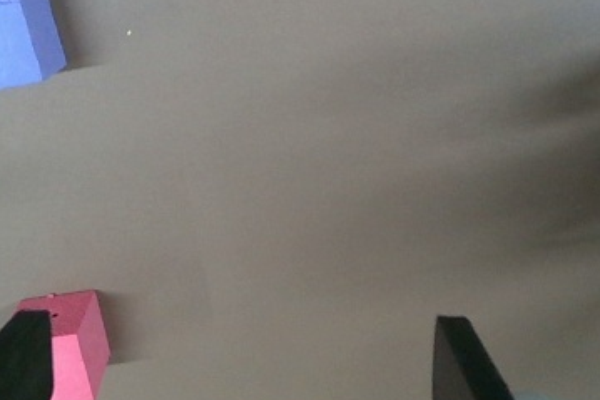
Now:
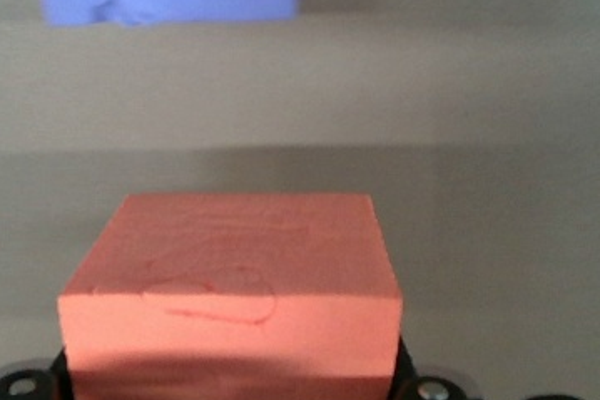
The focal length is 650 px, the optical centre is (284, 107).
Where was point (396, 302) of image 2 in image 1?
moved
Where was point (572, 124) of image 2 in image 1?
[215, 99]
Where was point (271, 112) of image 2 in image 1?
[71, 117]
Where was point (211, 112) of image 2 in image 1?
[43, 122]
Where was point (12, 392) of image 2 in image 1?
on the gripper
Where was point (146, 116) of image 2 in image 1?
[13, 128]
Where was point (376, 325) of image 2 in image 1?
moved
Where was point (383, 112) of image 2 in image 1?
[124, 108]
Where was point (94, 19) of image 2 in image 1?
out of view
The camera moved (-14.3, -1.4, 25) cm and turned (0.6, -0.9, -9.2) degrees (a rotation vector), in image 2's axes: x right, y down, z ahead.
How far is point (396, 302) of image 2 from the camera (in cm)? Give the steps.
Match in image 1: it moved, so can't triangulate
Estimated depth ≈ 11.8 cm
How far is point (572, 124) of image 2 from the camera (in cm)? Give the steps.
Match in image 1: (215, 99)
Lens distortion: small
With the camera's turn undone = (215, 99) rotated by (-0.6, 0.9, 9.2) degrees = (227, 96)
Disparity in x = 227 − 572 = -345 px
Pixels from centre = 227 − 284 = -57 px
Depth = (focal length × move right − pixels from centre × move ahead) / disparity = (650 × (-14.3) − (-57) × 25) / (-345) = (-9295 − (-1425)) / (-345) = -7870 / (-345) = 22.8 cm
